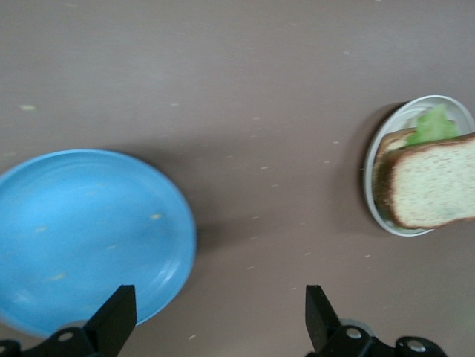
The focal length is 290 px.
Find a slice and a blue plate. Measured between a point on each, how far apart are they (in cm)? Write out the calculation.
Slice: pixel (426, 180), depth ≈ 36.4 cm
Blue plate: pixel (94, 222), depth ≈ 29.5 cm
Gap in the image plane ≈ 39.0 cm
Depth gap = 36.4 - 29.5 = 6.9 cm
Straight-line distance = √(gap in the image plane² + depth gap²) = √(39.0² + 6.9²) = 39.6 cm
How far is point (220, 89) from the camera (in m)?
0.314
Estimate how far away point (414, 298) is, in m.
0.491
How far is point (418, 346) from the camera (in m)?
0.093
